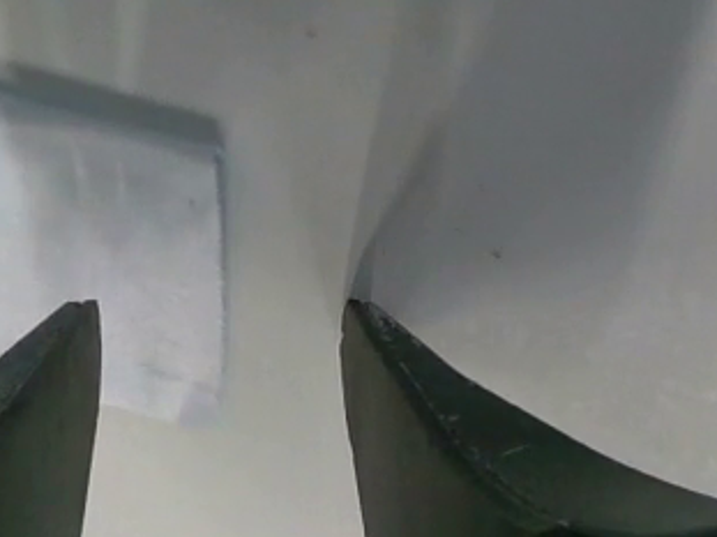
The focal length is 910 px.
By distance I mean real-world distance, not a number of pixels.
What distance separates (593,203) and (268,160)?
49 mm

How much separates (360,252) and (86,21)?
0.058 meters

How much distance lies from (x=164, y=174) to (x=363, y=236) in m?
0.035

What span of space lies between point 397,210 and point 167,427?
0.080 meters

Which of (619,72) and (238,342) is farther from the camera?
(238,342)

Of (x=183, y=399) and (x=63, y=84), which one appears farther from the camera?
(x=183, y=399)

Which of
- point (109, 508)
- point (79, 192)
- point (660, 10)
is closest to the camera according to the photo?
point (660, 10)

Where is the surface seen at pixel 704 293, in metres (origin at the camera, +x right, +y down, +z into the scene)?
(0.047, 0.003, 0.133)

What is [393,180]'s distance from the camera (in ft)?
0.453

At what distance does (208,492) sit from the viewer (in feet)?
0.650

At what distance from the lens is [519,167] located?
5.14 inches

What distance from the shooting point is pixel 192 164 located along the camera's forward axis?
0.147m

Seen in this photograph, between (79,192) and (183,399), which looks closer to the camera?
(79,192)

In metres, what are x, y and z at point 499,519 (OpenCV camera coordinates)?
(0.010, 0.018, 0.067)

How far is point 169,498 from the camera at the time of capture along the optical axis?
0.205 metres

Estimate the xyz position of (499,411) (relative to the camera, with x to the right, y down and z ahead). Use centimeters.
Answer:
(1.5, 1.5, 10.0)

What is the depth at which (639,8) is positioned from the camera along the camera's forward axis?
11.4 centimetres

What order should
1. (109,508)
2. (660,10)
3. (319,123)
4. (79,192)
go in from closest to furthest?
(660,10) → (319,123) → (79,192) → (109,508)

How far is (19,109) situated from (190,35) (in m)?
0.039

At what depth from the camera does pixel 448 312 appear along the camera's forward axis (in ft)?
0.490

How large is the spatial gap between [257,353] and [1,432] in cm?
8.4

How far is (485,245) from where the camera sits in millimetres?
140

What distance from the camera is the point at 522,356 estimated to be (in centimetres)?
14.9
